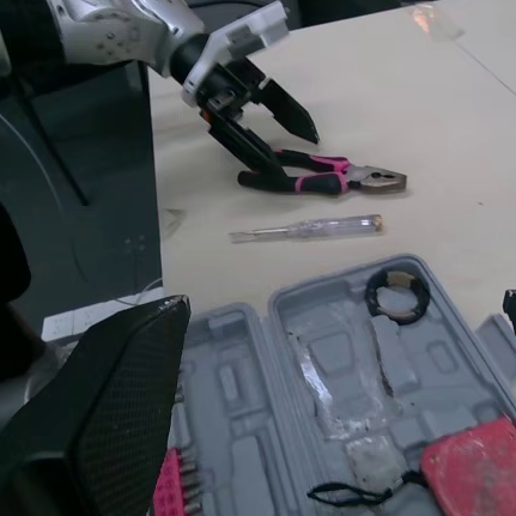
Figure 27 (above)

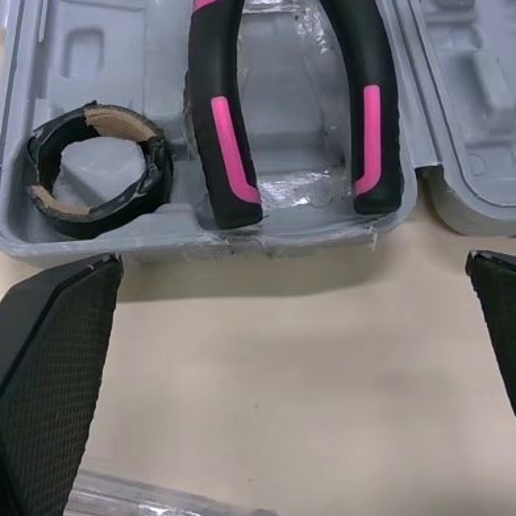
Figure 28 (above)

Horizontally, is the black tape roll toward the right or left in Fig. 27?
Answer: right
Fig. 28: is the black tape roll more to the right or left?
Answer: left
